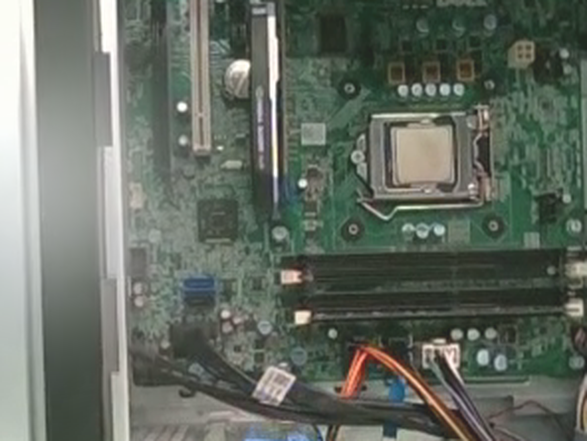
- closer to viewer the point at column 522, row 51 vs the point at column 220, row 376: the point at column 220, row 376
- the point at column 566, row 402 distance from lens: 423 millimetres
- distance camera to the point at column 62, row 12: 265 millimetres
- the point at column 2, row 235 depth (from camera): 428 millimetres
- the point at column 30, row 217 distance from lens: 430 millimetres
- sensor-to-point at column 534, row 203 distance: 429 millimetres
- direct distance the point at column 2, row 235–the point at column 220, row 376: 162 millimetres
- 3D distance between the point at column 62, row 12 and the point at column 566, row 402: 321 millimetres
